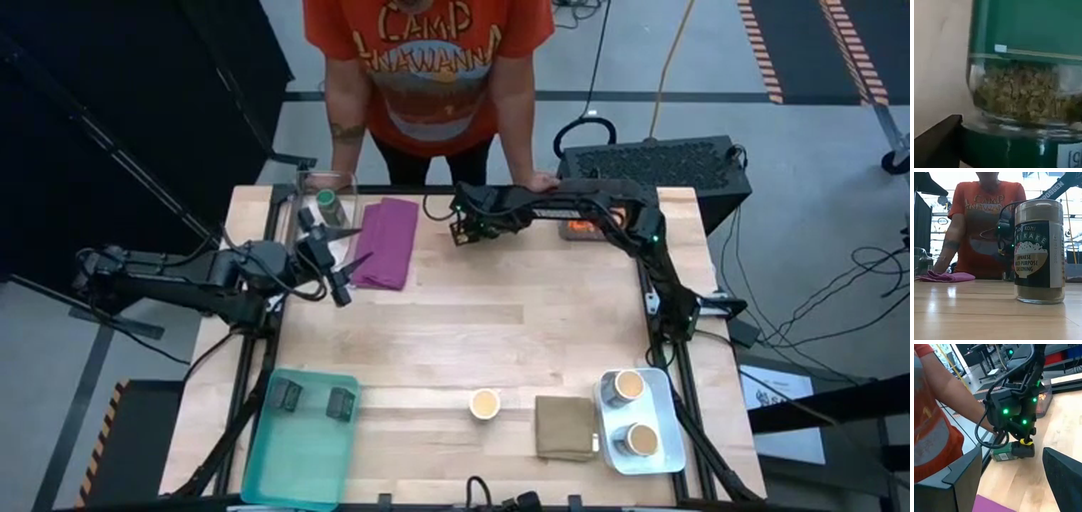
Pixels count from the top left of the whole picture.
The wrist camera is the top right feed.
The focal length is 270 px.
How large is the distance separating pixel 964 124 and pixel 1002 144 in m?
0.016

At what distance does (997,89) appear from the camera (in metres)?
0.087

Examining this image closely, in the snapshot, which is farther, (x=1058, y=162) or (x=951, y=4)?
(x=951, y=4)

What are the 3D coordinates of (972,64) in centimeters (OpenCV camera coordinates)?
(-0.9, -0.7, 9.1)

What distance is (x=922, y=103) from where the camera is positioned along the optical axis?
120 millimetres

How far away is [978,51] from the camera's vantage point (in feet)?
0.291

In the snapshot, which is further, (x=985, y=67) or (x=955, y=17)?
(x=955, y=17)

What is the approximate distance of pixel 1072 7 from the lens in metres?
0.087

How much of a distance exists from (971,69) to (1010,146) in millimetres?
29

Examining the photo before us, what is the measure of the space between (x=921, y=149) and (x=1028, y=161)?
3.1cm

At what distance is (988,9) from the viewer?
0.288 feet

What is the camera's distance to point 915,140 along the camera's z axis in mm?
78

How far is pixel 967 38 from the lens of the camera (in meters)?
0.120

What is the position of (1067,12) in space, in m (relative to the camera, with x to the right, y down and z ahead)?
(0.022, -0.023, 0.087)

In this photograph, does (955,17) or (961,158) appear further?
(955,17)

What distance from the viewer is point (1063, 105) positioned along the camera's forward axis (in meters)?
0.086

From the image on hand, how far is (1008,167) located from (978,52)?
1.47 inches
